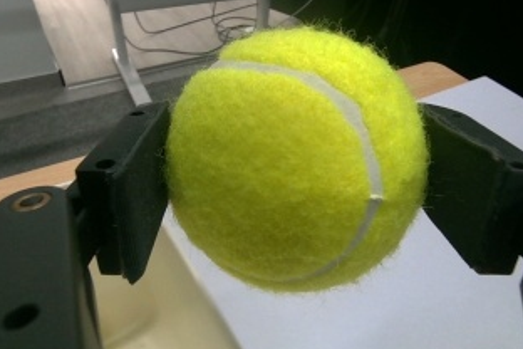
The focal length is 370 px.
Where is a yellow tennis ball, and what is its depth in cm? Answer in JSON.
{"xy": [299, 160], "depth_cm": 7.8}
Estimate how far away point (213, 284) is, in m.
0.30
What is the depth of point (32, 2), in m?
1.41
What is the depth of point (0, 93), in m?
1.51
